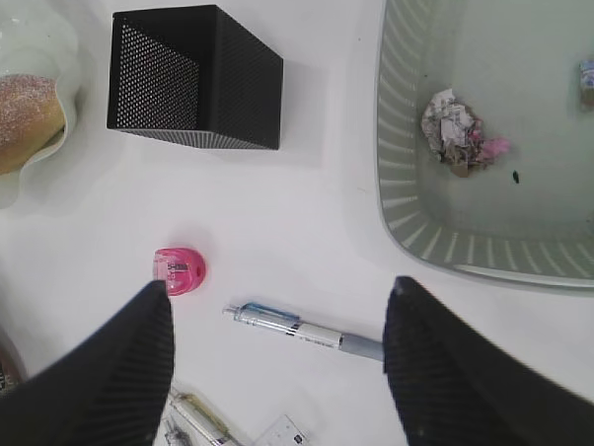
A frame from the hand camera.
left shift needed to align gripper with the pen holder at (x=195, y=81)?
yes
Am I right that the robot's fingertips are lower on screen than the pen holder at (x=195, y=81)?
yes
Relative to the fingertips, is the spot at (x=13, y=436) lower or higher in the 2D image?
lower
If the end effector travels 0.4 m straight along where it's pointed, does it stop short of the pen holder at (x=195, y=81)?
no
